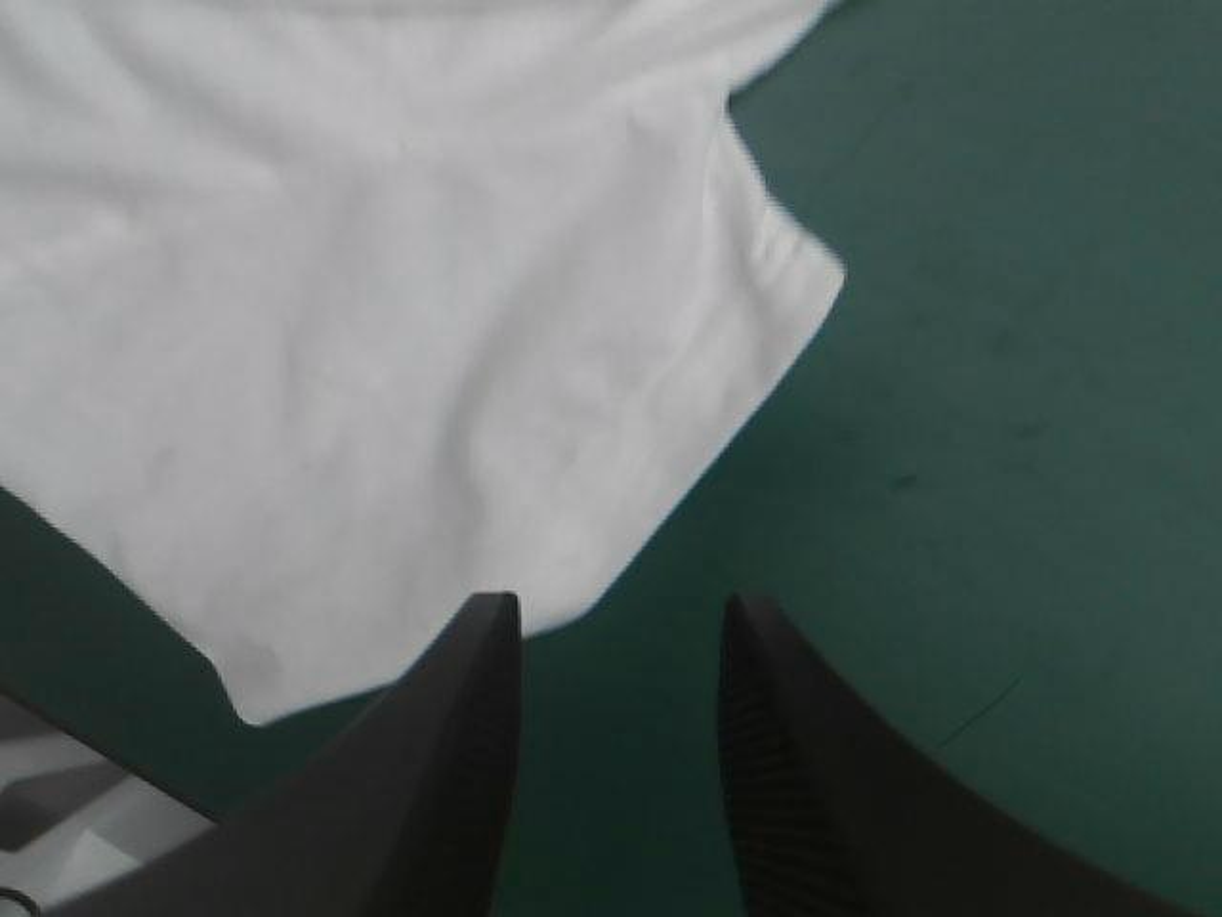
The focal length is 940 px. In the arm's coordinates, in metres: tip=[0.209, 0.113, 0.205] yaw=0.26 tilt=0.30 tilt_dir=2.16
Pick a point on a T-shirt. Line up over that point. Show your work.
T-shirt: at (384, 344)
Going straight down, the gripper lands at: (658, 503)
Offset right in the image ~ -0.071 m
Offset up in the image ~ 0.039 m
Image right, in the arm's axes = (cos(yaw), sin(yaw)) = (cos(0.26), sin(0.26)) = (0.966, 0.257)
Image up, in the arm's axes = (-sin(yaw), cos(yaw)) = (-0.257, 0.966)
Move = offset right * image right + offset up * image up = -0.071 * (0.966, 0.257) + 0.039 * (-0.257, 0.966) = (-0.079, 0.019) m
Target = tip + move = (0.209, 0.113) + (-0.079, 0.019) = (0.130, 0.132) m
Distance to move = sqrt((-0.079)**2 + 0.019**2) = 0.081 m
Lined up before the move (within 0.02 m)? 0.081 >= 0.02, so no
